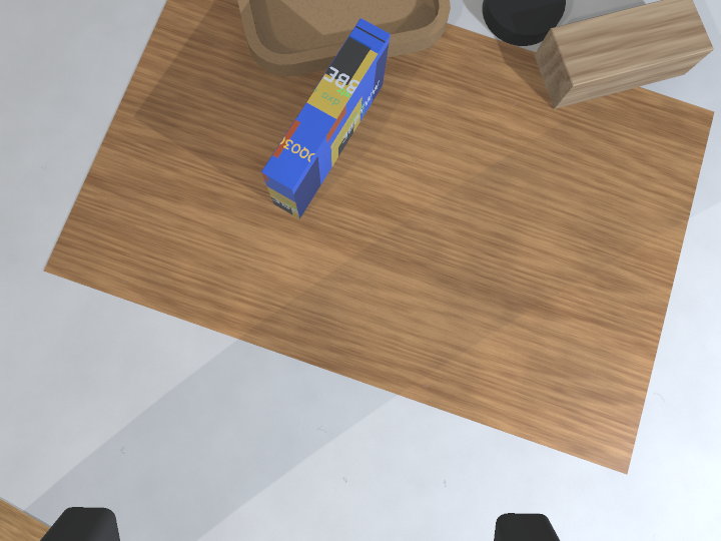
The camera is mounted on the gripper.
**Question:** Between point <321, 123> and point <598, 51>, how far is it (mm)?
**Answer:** 191 millimeters

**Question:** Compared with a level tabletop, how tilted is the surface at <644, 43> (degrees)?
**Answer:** 0 deg

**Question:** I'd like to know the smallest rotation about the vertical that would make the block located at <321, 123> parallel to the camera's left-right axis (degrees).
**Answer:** 60 deg

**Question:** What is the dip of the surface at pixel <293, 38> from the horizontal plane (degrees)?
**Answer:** 0 deg

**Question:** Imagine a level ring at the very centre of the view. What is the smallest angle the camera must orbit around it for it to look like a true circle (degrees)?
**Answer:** 10 deg

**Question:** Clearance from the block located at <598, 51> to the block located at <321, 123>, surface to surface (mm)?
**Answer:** 111 millimeters

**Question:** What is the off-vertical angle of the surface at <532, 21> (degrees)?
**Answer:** 90 deg

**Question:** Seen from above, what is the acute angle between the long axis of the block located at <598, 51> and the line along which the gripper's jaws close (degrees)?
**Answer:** 17 deg

